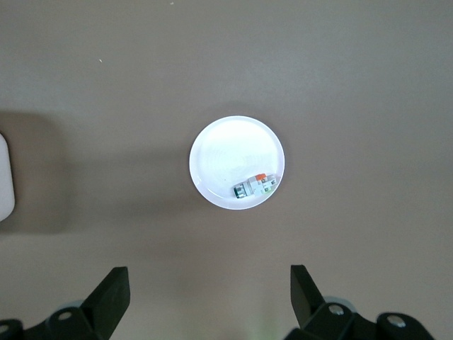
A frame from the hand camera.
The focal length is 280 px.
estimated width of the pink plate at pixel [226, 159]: 183mm.
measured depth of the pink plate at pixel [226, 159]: 538mm.
